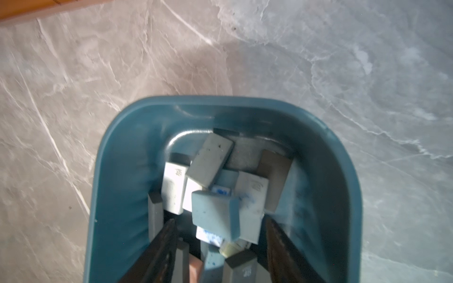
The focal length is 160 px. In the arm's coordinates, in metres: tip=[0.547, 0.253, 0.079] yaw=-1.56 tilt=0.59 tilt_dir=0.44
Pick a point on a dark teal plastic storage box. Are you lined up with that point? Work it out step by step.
Dark teal plastic storage box: pixel (161, 126)
Where the gripper would land: (229, 216)
Offset right in the picture ≈ -0.064 m
Offset up in the picture ≈ 0.064 m
Picture right, in the arm's axes = (cos(yaw), sin(yaw)) = (cos(-1.56), sin(-1.56)) = (0.011, -1.000)
Picture up, in the arm's axes = (-sin(yaw), cos(yaw)) = (1.000, 0.011)
Move = offset right × picture right + offset up × picture up = -0.064 × (0.011, -1.000) + 0.064 × (1.000, 0.011) = (0.063, 0.065) m
New position = tip + move = (0.547, 0.253) + (0.063, 0.065) = (0.610, 0.318) m
Distance to move = √(0.063² + 0.065²) = 0.091 m
Lined up (within 0.02 m)? 0.091 ≥ 0.02, so no
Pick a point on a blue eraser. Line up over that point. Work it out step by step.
Blue eraser: pixel (214, 207)
Where the gripper would land: (229, 216)
Offset right in the picture ≈ -0.012 m
Offset up in the picture ≈ 0.004 m
Picture right, in the arm's axes = (cos(yaw), sin(yaw)) = (cos(-1.56), sin(-1.56)) = (0.011, -1.000)
Picture up, in the arm's axes = (-sin(yaw), cos(yaw)) = (1.000, 0.011)
Move = offset right × picture right + offset up × picture up = -0.012 × (0.011, -1.000) + 0.004 × (1.000, 0.011) = (0.004, 0.012) m
New position = tip + move = (0.547, 0.253) + (0.004, 0.012) = (0.551, 0.265) m
Distance to move = √(0.004² + 0.012²) = 0.013 m
Already lined up (within 0.02 m)? 0.013 < 0.02, so yes
